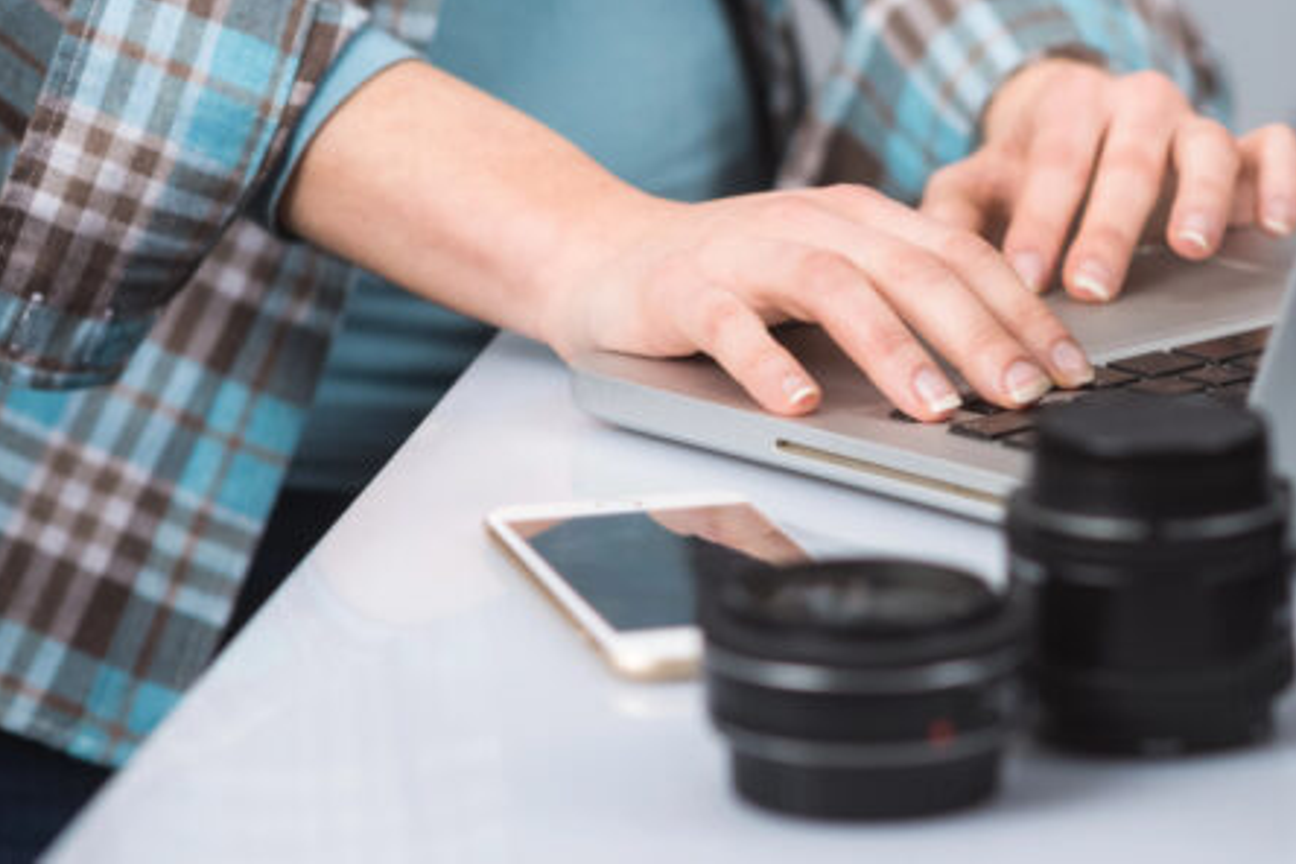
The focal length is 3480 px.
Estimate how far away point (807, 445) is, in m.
1.066
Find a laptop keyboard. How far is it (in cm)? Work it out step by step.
Pixel: (1134, 378)
Endpoints: (894, 415), (1262, 351)
Apparent size = sqrt((1262 - 894)^2 + (415 - 351)^2) = 374 px
Real size: about 12.1 cm
Depth = focal length * real size / apparent size = 3480 * 12.1 / 374 = 112.6 cm
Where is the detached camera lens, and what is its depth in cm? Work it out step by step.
Pixel: (1154, 576)
Endpoints: (1142, 398), (1166, 751)
Apparent size = sqrt((1166 - 1142)^2 + (751 - 398)^2) = 354 px
Real size: about 8.6 cm
Depth = focal length * real size / apparent size = 3480 * 8.6 / 354 = 84.5 cm
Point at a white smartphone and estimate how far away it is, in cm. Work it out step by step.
Pixel: (634, 567)
Endpoints: (503, 550), (807, 558)
Apparent size = sqrt((807 - 503)^2 + (558 - 550)^2) = 304 px
Real size: about 8.5 cm
Depth = focal length * real size / apparent size = 3480 * 8.5 / 304 = 97.3 cm
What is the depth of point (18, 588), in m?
1.357
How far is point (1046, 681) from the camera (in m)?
0.859
